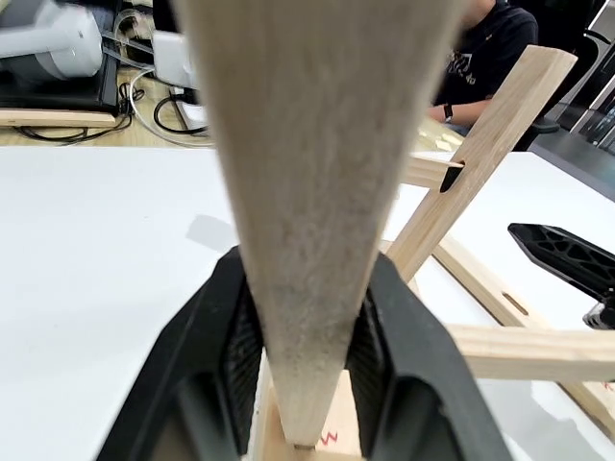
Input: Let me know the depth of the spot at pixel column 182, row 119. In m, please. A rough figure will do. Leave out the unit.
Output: 0.49
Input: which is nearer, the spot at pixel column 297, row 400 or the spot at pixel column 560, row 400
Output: spot at pixel column 297, row 400
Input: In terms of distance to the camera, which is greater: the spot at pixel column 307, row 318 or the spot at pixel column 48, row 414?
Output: spot at pixel column 48, row 414
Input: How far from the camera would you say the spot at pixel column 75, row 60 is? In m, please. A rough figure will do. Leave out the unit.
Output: 0.42
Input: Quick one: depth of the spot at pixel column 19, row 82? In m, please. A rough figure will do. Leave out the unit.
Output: 0.41
